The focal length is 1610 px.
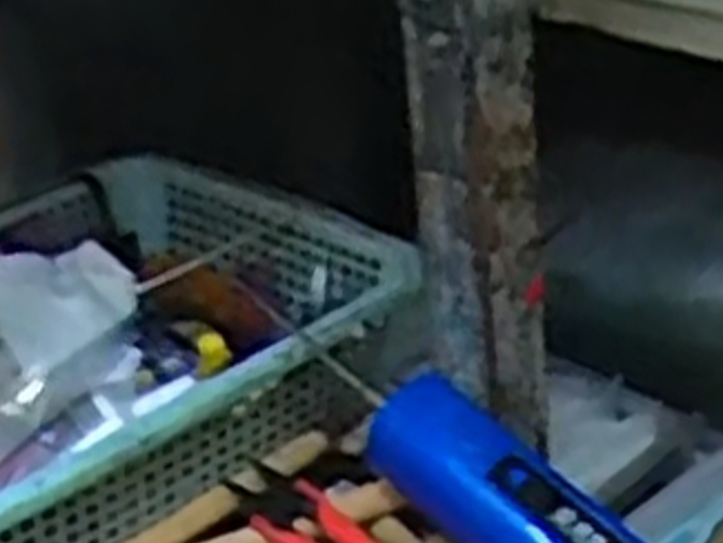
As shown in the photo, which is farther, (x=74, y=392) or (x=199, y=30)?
(x=199, y=30)

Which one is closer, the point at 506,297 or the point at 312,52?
the point at 506,297

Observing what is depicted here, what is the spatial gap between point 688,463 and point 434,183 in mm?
301

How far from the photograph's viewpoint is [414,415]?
20.85 inches

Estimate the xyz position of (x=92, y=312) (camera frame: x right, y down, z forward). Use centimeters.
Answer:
(-10.2, 1.6, 62.3)

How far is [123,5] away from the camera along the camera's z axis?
955mm

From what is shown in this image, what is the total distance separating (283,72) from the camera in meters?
0.92

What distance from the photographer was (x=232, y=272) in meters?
0.71

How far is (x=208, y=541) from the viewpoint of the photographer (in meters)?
0.55

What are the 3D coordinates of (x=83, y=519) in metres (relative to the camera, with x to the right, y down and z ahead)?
(-0.092, 0.082, 0.541)

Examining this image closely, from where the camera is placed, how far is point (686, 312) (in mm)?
860

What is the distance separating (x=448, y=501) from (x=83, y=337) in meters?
0.16

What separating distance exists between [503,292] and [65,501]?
0.16 metres

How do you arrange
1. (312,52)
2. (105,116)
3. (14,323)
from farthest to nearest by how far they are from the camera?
(105,116)
(312,52)
(14,323)

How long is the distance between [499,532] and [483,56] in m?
0.15

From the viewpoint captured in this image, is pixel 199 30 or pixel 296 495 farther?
pixel 199 30

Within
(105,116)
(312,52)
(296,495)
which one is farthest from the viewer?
(105,116)

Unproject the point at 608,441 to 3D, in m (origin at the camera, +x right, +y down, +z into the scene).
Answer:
(0.125, 0.086, 0.807)

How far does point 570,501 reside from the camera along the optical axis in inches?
19.96

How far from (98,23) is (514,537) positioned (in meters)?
0.57

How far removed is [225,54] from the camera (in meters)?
0.94

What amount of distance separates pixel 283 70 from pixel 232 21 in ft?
0.13

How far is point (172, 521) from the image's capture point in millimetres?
561
